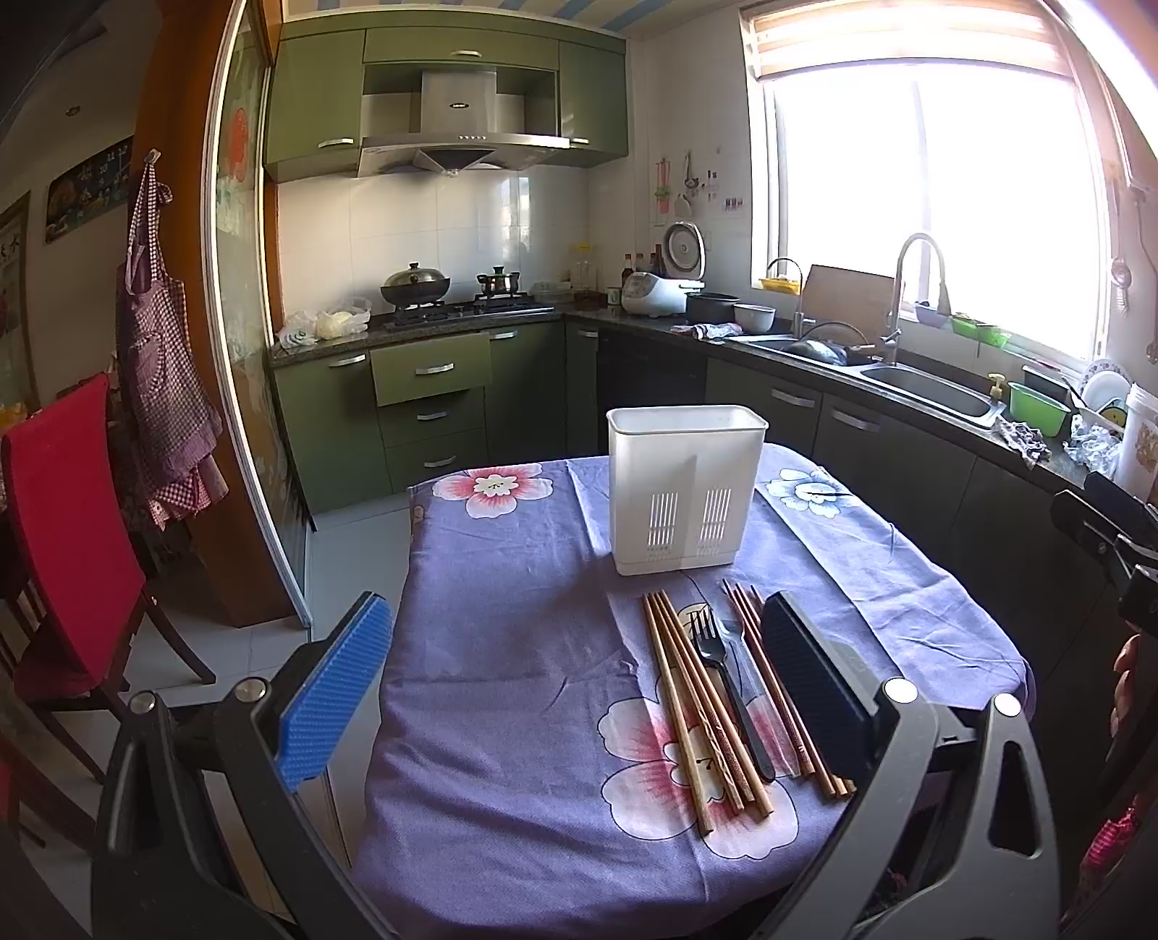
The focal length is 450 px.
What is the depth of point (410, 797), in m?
0.224
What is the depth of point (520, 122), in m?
1.876
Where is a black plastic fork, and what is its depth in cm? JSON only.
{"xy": [709, 648], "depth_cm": 34.7}
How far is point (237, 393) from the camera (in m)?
0.999
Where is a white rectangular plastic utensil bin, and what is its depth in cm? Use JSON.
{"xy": [685, 465], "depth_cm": 38.5}
